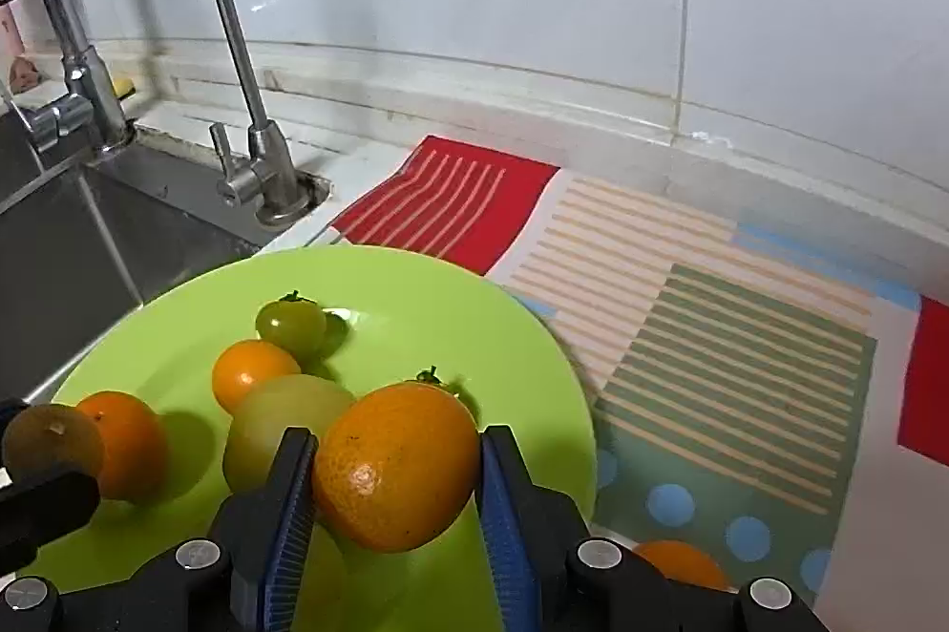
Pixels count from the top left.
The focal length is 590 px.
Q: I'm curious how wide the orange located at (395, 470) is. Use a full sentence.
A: Side to side, the width of the orange located at (395, 470) is about 1.2 inches.
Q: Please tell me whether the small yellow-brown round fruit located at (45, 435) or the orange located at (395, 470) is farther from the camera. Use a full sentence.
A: As for the small yellow-brown round fruit located at (45, 435) and the orange located at (395, 470), the farther away is the small yellow-brown round fruit.
